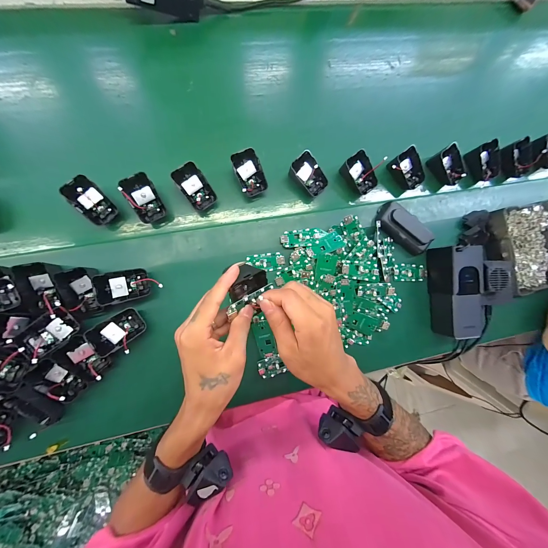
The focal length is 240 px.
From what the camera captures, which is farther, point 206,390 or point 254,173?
point 254,173

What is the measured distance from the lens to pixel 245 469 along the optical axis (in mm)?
278

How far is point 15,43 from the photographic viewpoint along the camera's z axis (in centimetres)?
41.6

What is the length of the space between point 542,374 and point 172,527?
2.511ft

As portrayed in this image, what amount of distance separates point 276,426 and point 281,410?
37mm

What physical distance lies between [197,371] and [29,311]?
290mm

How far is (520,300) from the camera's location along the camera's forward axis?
20.40 inches

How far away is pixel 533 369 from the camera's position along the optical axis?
543mm

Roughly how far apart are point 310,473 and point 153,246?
37.0cm

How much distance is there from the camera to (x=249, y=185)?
399 millimetres

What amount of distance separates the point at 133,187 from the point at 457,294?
537 mm

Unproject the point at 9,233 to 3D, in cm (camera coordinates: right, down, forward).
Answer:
(-41.3, -6.3, 36.8)

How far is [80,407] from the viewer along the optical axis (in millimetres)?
348

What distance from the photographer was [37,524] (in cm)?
55.1

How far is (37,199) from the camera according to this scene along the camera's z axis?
0.412 metres

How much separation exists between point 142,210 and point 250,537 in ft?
1.336

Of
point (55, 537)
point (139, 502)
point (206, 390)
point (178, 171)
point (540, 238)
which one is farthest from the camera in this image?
point (55, 537)

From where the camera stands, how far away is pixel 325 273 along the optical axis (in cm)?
38.7

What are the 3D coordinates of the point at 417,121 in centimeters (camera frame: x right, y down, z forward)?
(32.1, -34.2, 52.7)

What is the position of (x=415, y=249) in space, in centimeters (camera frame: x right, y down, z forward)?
(25.5, -4.5, 42.3)

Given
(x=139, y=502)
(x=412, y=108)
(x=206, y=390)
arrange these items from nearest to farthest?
(x=206, y=390)
(x=139, y=502)
(x=412, y=108)
